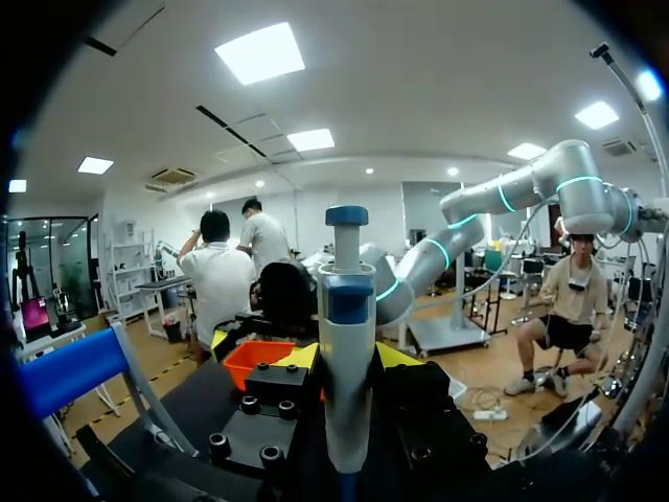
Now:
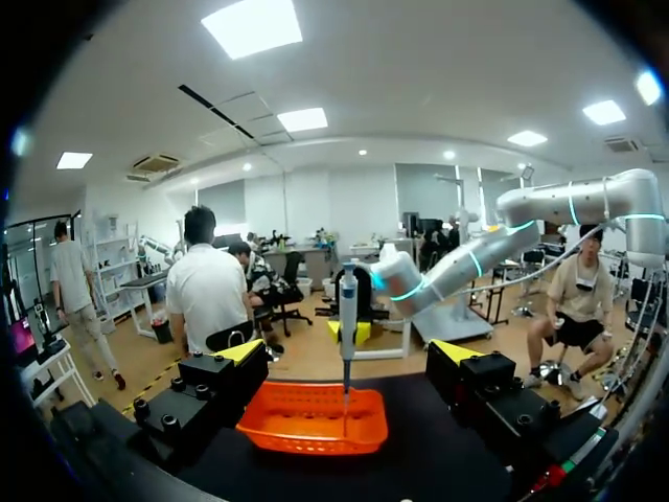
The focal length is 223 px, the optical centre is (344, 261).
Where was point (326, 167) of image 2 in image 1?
[336, 186]
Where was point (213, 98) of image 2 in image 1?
[228, 119]
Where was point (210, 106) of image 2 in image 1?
[225, 125]
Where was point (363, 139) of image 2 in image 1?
[368, 158]
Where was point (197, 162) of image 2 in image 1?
[212, 177]
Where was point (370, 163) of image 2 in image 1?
[378, 182]
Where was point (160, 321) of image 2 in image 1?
[171, 321]
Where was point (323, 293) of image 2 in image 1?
hidden
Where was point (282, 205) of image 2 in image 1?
[293, 221]
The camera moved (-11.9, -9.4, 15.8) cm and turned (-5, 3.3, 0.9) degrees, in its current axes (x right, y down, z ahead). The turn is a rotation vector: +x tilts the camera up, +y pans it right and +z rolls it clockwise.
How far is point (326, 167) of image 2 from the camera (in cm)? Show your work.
Match in image 1: (336, 186)
Lens distortion: small
Without the rotation = (336, 186) rotated by (5, -3.3, -0.9) degrees = (321, 164)
Shift in x = 321 − 326 = -5 px, too small to triangulate
Depth ≈ 483.1 cm
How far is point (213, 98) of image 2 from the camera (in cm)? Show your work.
Match in image 1: (228, 119)
Lens distortion: too large to triangulate
Depth ≈ 150.2 cm
